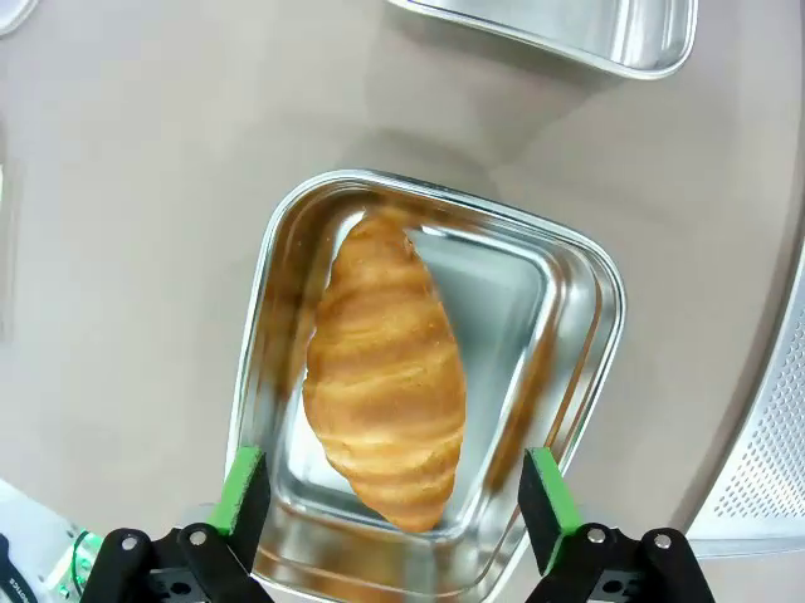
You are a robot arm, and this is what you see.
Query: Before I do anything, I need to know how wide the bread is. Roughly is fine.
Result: The bread: about 6 cm.
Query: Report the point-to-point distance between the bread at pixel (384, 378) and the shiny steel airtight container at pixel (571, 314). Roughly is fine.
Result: I'd say 8 cm.
